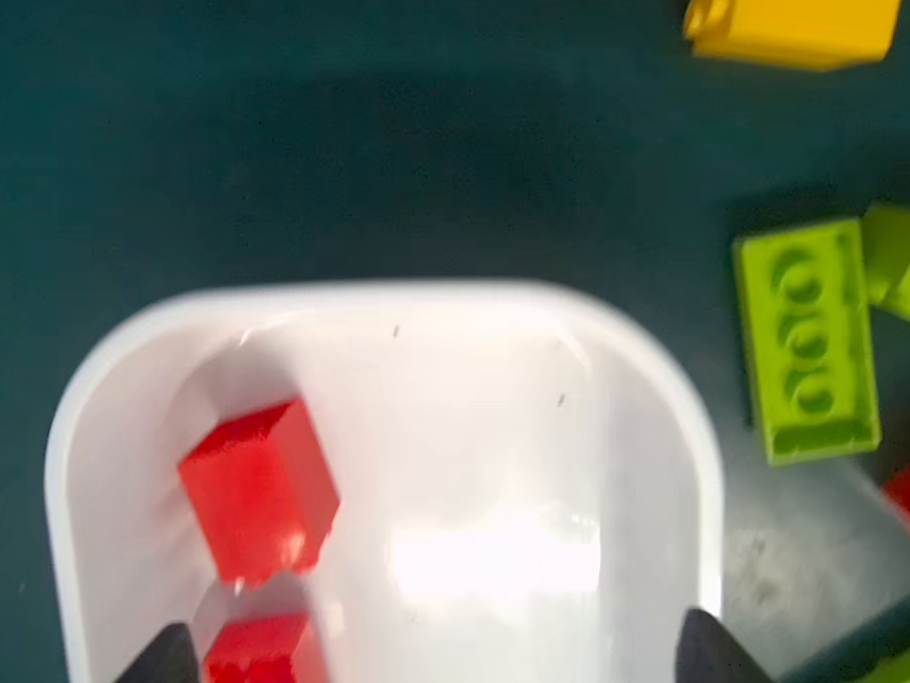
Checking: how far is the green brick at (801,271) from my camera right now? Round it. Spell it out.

eight inches

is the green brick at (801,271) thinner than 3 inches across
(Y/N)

Y

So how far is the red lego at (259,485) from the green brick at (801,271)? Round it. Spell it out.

seven inches

